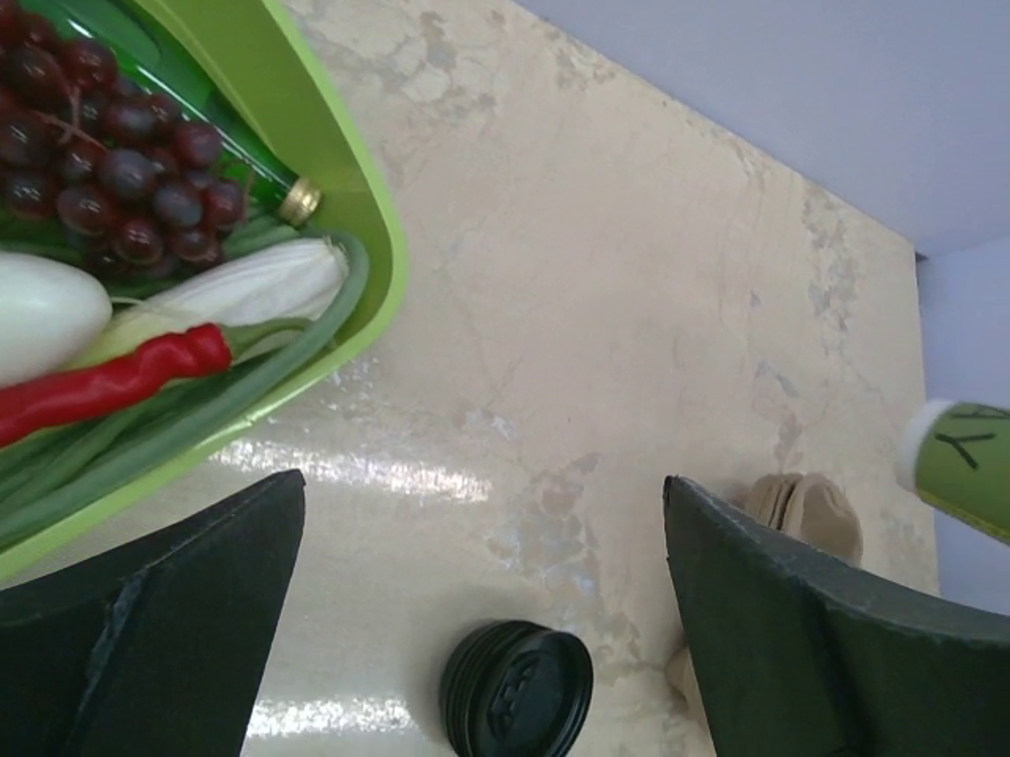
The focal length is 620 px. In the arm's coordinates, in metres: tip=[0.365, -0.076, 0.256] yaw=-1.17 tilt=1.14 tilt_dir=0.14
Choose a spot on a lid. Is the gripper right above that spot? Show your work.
Lid: at (515, 691)
Spot straight below the gripper: (280, 508)
Offset right in the image ≈ 0.138 m
Offset up in the image ≈ -0.107 m
Image right, in the arm's axes = (cos(yaw), sin(yaw)) = (cos(-1.17), sin(-1.17)) = (0.390, -0.921)
Image up, in the arm's axes = (-sin(yaw), cos(yaw)) = (0.921, 0.390)
Move = offset right · image right + offset up · image up = 0.138 · (0.390, -0.921) + (-0.107) · (0.921, 0.390) = (-0.045, -0.169) m
New position = tip + move = (0.365, -0.076) + (-0.045, -0.169) = (0.320, -0.245) m
Length of the move = √((-0.045)² + (-0.169)²) = 0.175 m
Lined up (within 0.02 m)? 0.175 ≥ 0.02, so no
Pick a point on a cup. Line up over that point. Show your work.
Cup: at (960, 458)
Spot straight below the gripper: (280, 508)
Offset right in the image ≈ 0.319 m
Offset up in the image ≈ 0.029 m
Image right, in the arm's axes = (cos(yaw), sin(yaw)) = (cos(-1.17), sin(-1.17)) = (0.390, -0.921)
Image up, in the arm's axes = (-sin(yaw), cos(yaw)) = (0.921, 0.390)
Move = offset right · image right + offset up · image up = 0.319 · (0.390, -0.921) + 0.029 · (0.921, 0.390) = (0.151, -0.282) m
New position = tip + move = (0.365, -0.076) + (0.151, -0.282) = (0.516, -0.358) m
Length of the move = √(0.151² + (-0.282)²) = 0.320 m
Already lined up (within 0.02 m)? 0.320 ≥ 0.02, so no
